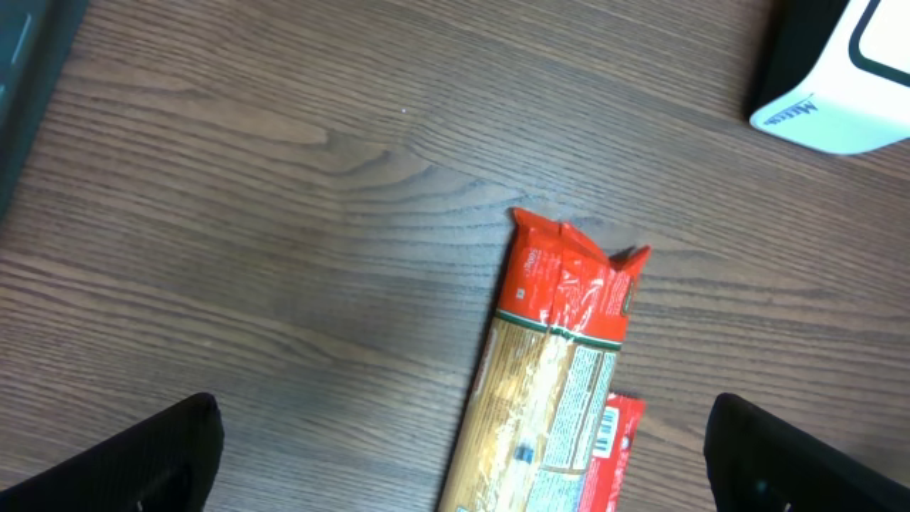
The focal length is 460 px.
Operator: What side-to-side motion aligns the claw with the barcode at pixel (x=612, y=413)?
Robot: From here, 10.3 cm to the right.
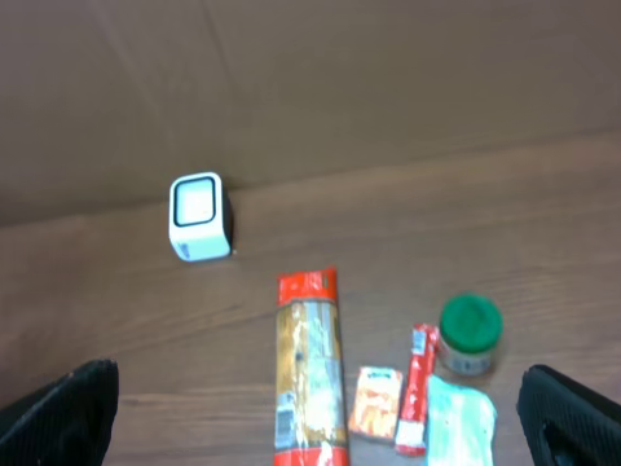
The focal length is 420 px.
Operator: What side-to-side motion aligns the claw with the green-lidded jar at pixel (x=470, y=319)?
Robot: From here, 16.2 cm to the right.
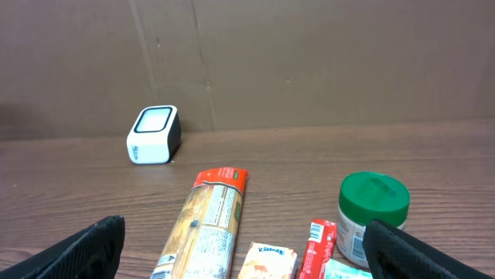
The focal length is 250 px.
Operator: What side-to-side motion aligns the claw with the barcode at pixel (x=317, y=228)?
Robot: From here, 8.9 cm to the right.
